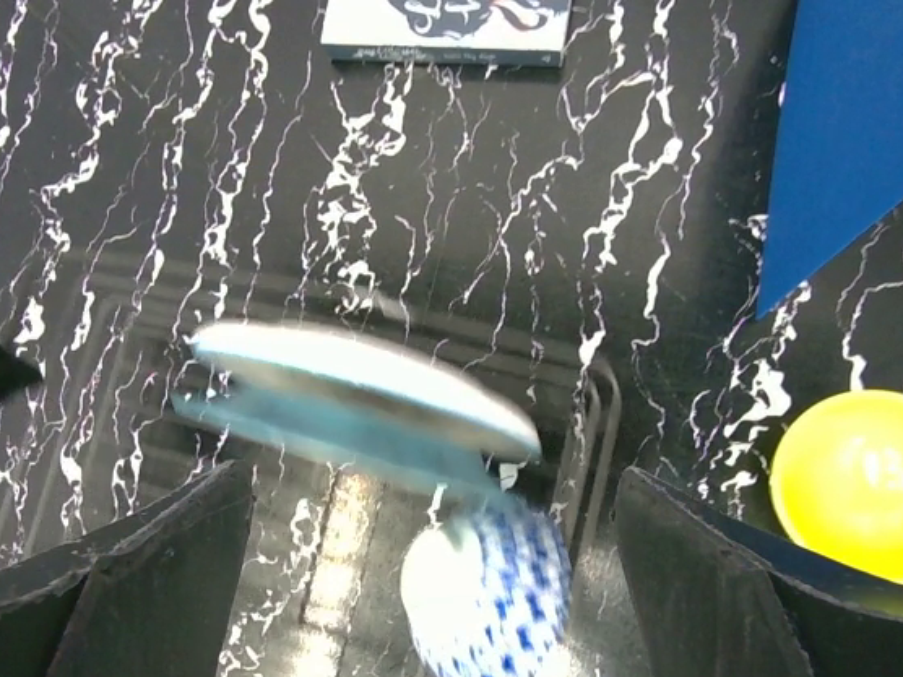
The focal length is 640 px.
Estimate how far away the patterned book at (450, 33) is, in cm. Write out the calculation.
Real size: about 19.7 cm
Opposite edges: (322, 33), (565, 33)
Size in the image = 565 - 322 = 243 px
Depth = focal length * real size / size in the image = 640 * 19.7 / 243 = 51.9 cm
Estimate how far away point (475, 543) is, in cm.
34.4
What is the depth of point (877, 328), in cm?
42.8
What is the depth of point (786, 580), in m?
0.080
